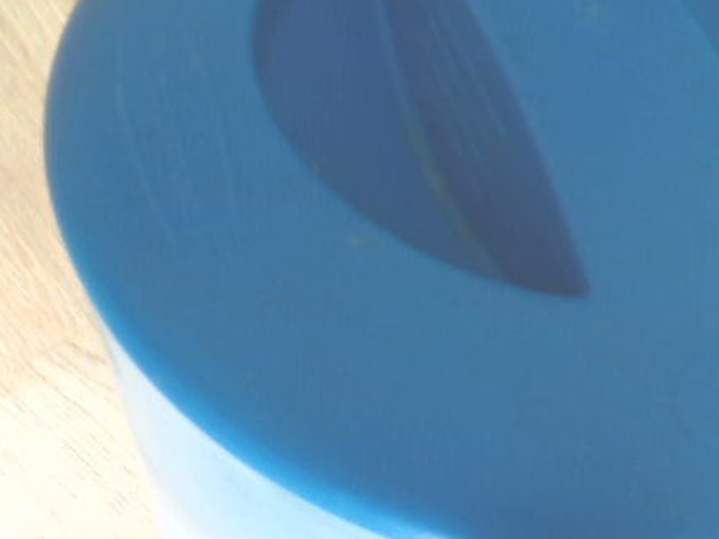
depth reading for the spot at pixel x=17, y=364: 37 centimeters
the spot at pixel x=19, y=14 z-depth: 31 centimeters
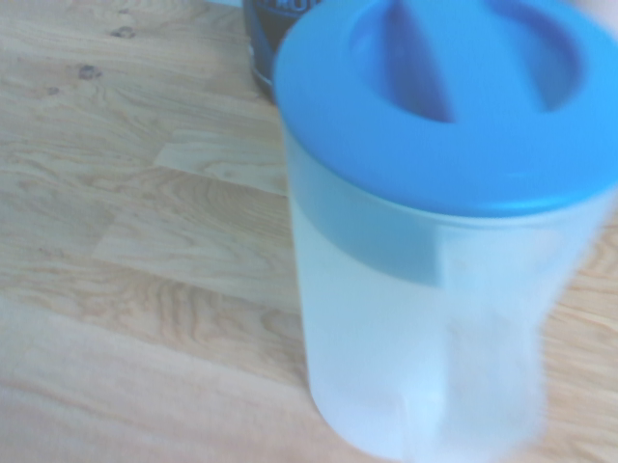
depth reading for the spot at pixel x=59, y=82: 54 centimeters
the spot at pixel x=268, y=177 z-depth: 47 centimeters
